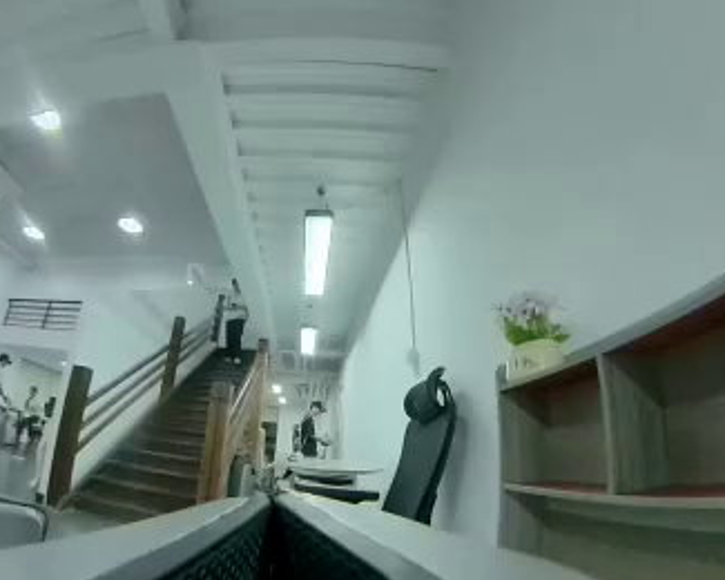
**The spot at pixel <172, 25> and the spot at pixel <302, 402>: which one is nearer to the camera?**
the spot at pixel <172, 25>

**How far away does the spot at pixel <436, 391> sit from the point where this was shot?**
1.22 m

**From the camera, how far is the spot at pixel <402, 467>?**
1.30 m

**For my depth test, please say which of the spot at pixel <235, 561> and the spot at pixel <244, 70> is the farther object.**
the spot at pixel <244, 70>

